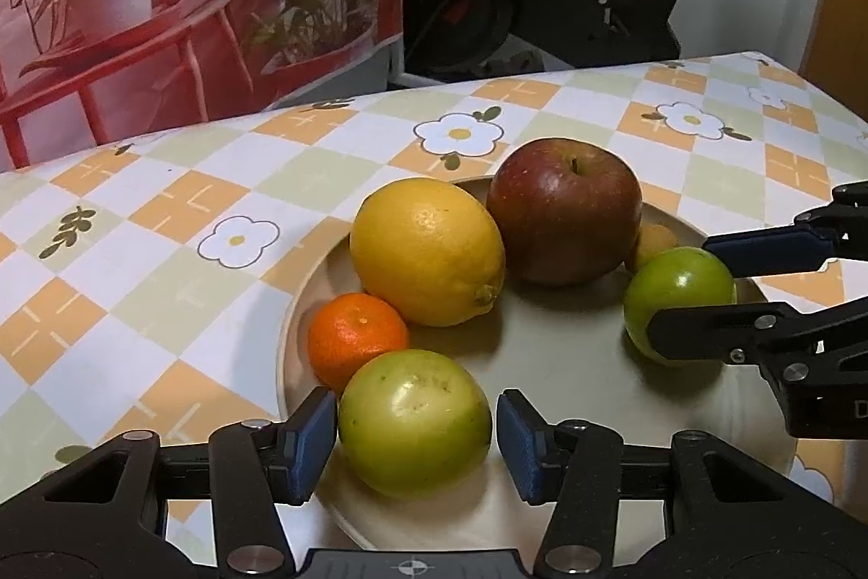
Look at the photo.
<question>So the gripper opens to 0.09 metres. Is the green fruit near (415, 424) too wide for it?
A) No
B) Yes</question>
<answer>A</answer>
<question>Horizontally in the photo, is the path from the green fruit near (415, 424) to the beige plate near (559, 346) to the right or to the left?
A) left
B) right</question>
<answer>B</answer>
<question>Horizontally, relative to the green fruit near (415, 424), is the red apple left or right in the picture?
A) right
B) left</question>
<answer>A</answer>
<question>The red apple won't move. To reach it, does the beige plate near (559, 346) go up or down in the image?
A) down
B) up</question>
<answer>B</answer>
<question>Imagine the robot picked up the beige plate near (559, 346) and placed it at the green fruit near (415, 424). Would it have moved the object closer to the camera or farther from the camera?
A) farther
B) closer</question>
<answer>B</answer>
